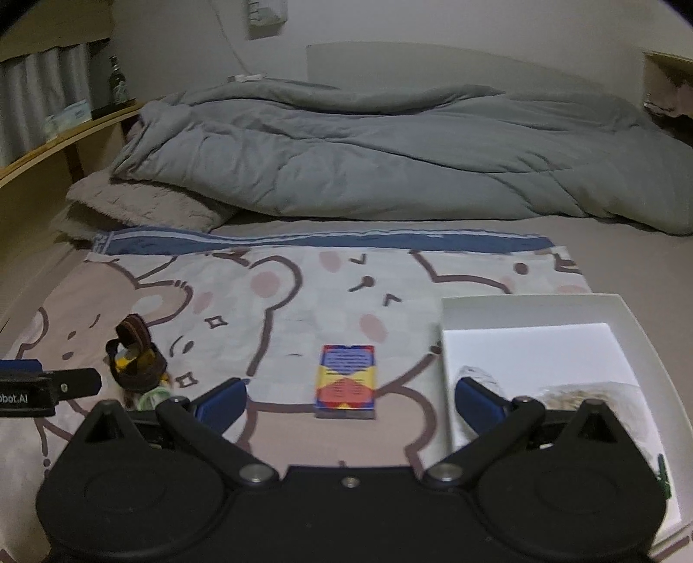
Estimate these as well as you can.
farther item, the spot at pixel 510,78 vs the spot at pixel 611,374 - The spot at pixel 510,78.
measured depth of the spot at pixel 598,340 - 34.0 cm.
which farther the spot at pixel 351,85 vs the spot at pixel 609,345 - The spot at pixel 351,85.
depth order the spot at pixel 467,355 vs the spot at pixel 331,137 - farther - The spot at pixel 331,137.
direct distance the spot at pixel 467,355–the spot at pixel 510,78 - 107.2 cm.
estimated 3D distance, the spot at pixel 598,340 to the spot at pixel 611,374 - 5.9 cm.
point-to-point distance the spot at pixel 351,85–the spot at pixel 331,137 - 43.9 cm.
